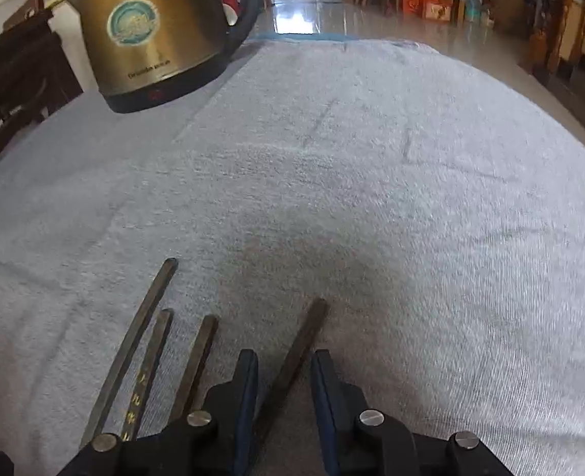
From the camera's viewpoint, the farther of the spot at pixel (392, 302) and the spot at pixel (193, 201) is the spot at pixel (193, 201).
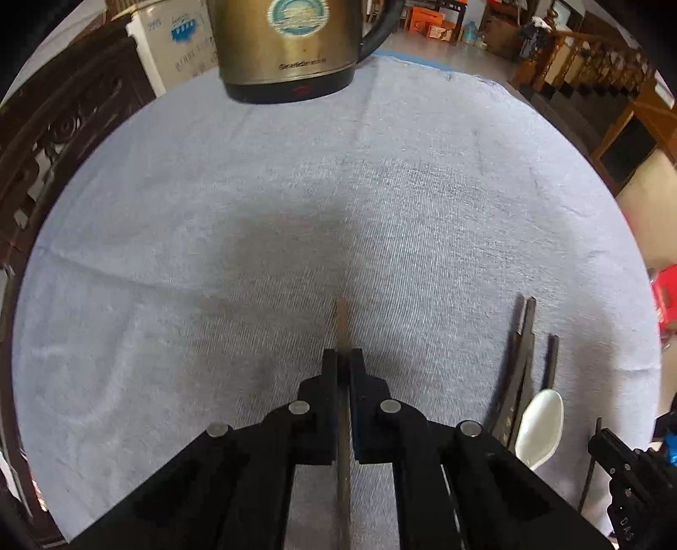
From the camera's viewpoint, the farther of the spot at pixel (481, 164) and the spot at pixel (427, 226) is the spot at pixel (481, 164).
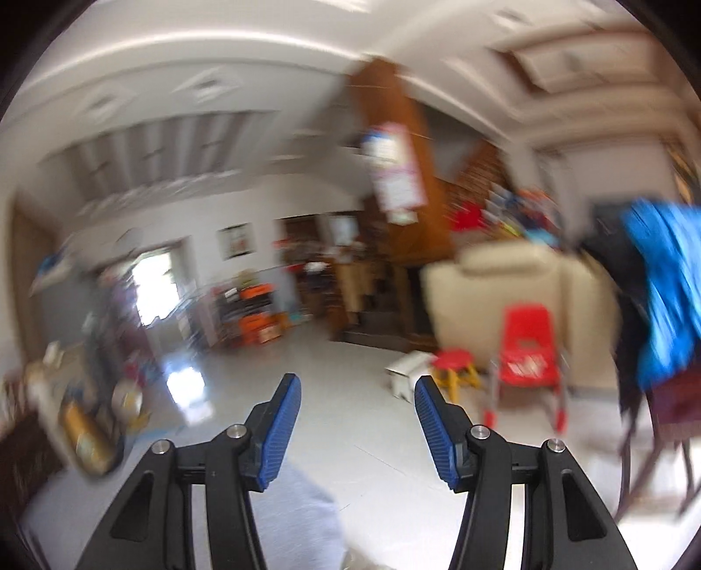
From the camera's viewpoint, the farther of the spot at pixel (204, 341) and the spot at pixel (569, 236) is the spot at pixel (204, 341).
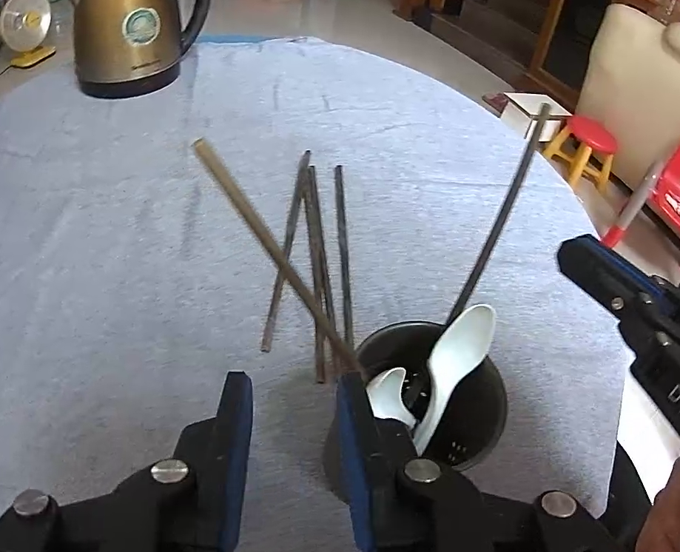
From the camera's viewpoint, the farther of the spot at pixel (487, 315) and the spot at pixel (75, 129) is the spot at pixel (75, 129).
